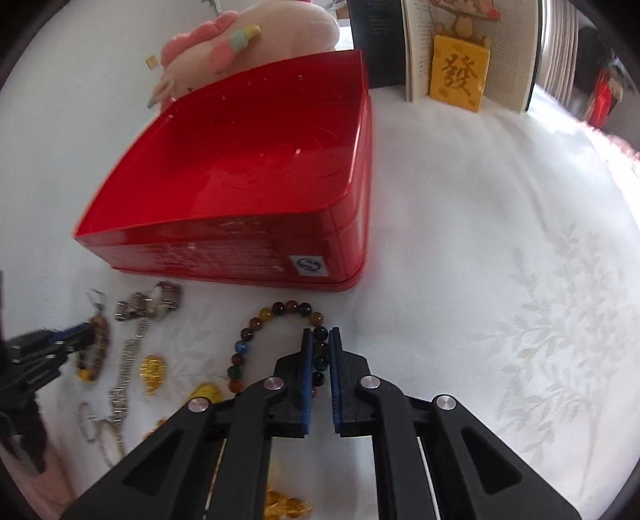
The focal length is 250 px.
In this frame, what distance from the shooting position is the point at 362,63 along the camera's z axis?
0.485ft

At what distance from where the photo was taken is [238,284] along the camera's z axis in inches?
6.06

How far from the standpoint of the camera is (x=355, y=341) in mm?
124

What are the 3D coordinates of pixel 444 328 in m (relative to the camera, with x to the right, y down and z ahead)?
(0.065, 0.029, 0.115)

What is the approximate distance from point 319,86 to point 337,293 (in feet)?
0.762

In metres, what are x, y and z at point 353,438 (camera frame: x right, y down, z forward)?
(0.016, 0.082, 0.100)

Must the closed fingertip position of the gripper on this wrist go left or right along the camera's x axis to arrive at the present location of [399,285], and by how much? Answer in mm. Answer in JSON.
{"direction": "right", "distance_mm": 43}

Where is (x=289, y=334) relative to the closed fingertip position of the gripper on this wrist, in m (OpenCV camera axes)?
(-0.018, -0.002, 0.004)

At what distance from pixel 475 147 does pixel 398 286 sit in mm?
157

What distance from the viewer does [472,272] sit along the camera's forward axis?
0.124m

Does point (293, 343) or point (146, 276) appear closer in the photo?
point (293, 343)

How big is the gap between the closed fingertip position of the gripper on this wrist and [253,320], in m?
0.041

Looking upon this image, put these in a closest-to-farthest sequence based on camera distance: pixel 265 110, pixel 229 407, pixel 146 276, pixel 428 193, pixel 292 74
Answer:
pixel 229 407 → pixel 428 193 → pixel 146 276 → pixel 292 74 → pixel 265 110

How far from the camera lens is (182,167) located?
246mm

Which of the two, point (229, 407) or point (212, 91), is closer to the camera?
point (229, 407)

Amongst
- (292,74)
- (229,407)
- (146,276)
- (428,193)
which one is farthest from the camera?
(292,74)

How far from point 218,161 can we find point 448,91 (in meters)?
0.278

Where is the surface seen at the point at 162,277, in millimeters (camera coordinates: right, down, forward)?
(-131, 4, 174)

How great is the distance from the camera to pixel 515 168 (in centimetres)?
14.9

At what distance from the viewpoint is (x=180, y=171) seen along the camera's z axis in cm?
24.2

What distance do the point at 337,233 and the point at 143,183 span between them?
10.37 inches

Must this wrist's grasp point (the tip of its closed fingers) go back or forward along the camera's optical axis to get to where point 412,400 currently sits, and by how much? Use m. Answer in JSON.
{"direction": "back", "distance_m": 0.057}

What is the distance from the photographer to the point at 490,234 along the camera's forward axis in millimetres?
131

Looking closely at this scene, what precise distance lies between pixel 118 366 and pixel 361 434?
0.205 m

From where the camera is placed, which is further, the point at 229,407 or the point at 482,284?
the point at 482,284

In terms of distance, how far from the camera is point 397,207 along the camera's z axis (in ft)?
0.503

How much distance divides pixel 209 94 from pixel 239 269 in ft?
0.855
